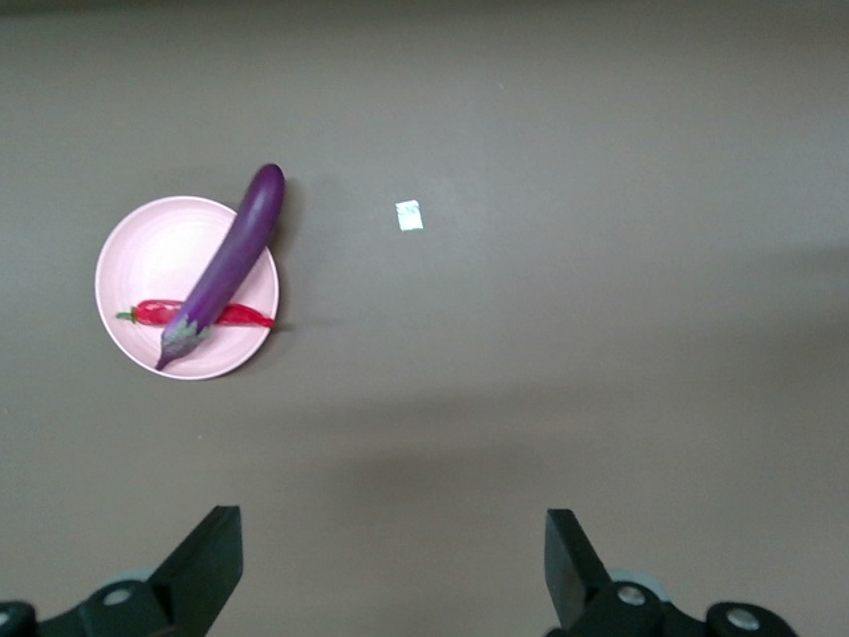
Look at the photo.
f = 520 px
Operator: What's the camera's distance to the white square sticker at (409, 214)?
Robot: Roughly 571 millimeters from the viewpoint.
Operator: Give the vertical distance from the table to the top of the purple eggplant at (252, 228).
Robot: It reaches 66 millimeters.
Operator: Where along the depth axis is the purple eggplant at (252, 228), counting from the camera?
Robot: Close to 516 millimeters.
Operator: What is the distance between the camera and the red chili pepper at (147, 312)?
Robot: The camera is 538 millimeters from the red chili pepper at (147, 312).
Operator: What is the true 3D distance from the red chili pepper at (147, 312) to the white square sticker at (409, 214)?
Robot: ~297 millimeters
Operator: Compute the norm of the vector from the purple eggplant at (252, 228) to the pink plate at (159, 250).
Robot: About 133 millimeters.
